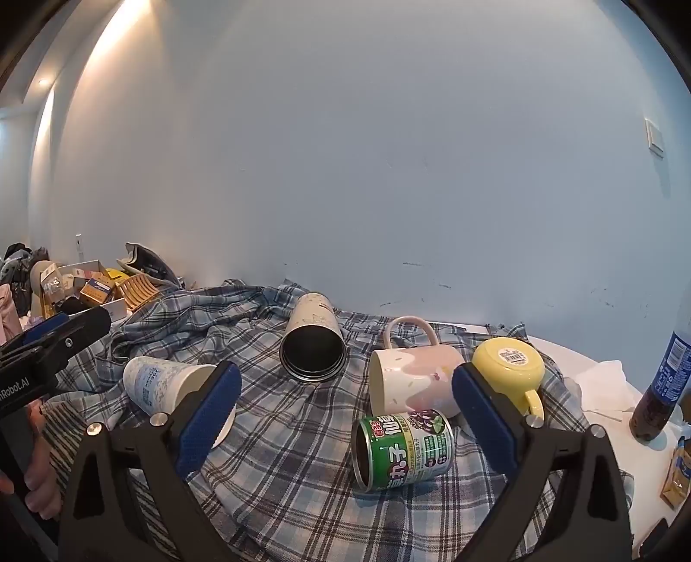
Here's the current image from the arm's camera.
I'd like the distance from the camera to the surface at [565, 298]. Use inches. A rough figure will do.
17 in
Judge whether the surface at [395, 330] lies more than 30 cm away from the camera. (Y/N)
Y
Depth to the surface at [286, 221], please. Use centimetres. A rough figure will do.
52 cm
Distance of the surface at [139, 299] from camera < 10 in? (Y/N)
N
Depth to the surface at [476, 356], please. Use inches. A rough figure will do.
9 in
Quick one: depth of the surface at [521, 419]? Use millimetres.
61 mm
